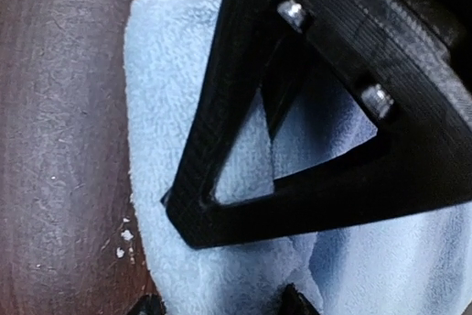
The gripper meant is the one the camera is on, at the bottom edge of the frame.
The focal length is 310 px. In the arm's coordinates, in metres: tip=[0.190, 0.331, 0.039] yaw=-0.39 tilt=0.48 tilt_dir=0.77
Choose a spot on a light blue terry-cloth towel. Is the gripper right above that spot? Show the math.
Light blue terry-cloth towel: at (393, 282)
Going straight down, the gripper lands at: (221, 310)
Gap right in the image ≈ 0.086 m
Gap up in the image ≈ -0.012 m (as if seen from straight overhead; perspective puts the point's pixel above the landing spot)
Image right, in the arm's axes = (cos(yaw), sin(yaw)) = (cos(-0.39), sin(-0.39)) = (0.925, -0.380)
Image up, in the arm's axes = (-sin(yaw), cos(yaw)) = (0.380, 0.925)
Move = gap right · image right + gap up · image up = 0.086 · (0.925, -0.380) + (-0.012) · (0.380, 0.925) = (0.075, -0.044) m
Target = tip + move = (0.190, 0.331) + (0.075, -0.044) = (0.265, 0.287) m
Length of the move = √(0.075² + (-0.044)²) = 0.087 m
Lined up (within 0.02 m)? 0.087 ≥ 0.02, so no
